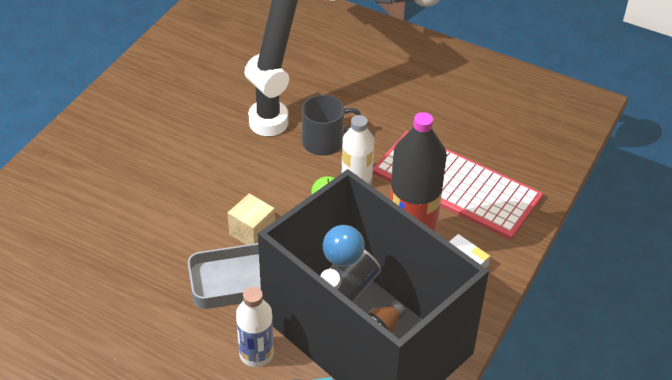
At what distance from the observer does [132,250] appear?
1.951m

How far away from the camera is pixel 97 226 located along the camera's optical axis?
6.521 feet

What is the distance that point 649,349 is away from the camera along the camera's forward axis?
2581mm

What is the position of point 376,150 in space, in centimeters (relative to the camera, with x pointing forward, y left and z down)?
(213.5, -7.8, -7.8)

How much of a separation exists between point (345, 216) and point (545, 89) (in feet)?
2.090

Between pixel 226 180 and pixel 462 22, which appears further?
pixel 462 22

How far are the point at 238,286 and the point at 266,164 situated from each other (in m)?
0.304

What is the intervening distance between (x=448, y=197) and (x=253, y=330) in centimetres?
50.9

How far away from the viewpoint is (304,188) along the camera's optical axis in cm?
206.2

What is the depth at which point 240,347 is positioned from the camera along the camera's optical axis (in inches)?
69.62

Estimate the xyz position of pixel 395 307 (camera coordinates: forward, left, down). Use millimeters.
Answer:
(1817, -98, 196)

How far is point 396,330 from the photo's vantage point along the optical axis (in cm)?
183.7

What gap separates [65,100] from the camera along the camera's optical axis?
314.4 cm

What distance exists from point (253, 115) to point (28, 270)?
0.529 m

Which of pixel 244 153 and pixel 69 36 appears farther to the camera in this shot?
pixel 69 36

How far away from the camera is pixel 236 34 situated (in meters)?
2.371

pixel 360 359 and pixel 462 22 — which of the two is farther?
pixel 462 22
